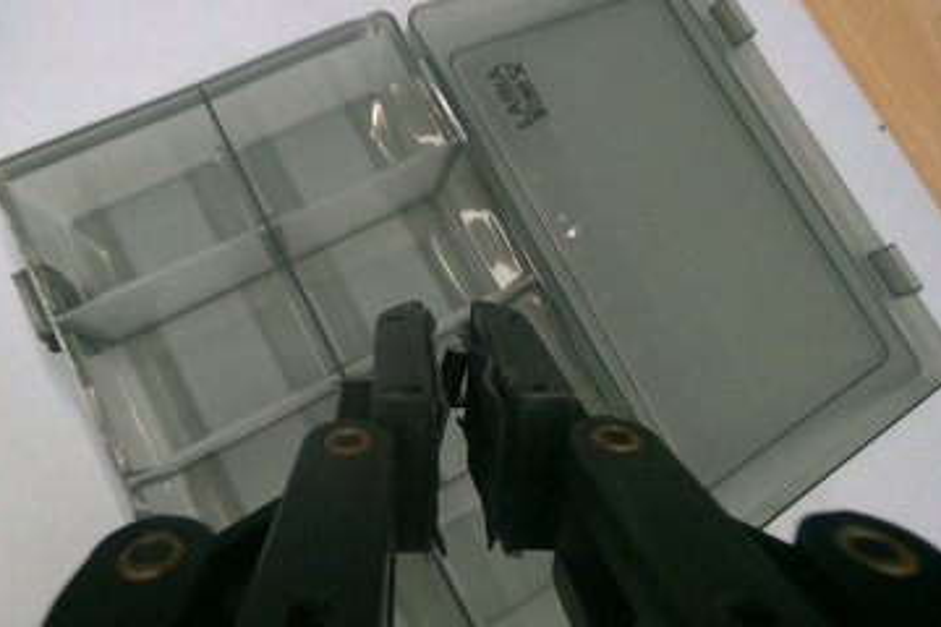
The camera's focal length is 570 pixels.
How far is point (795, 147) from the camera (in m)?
0.222
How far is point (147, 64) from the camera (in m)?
0.214
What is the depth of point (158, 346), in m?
0.194
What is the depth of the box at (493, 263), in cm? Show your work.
Physical size ≈ 30.1 cm
Edge pixels: (28, 268), (903, 259)
Apparent size = √((903 − 28)² + (268 − 259)²) = 875 px
Distance = focal length × physical size ÷ apparent size = 570 × 30.1 ÷ 875 = 19.6 cm
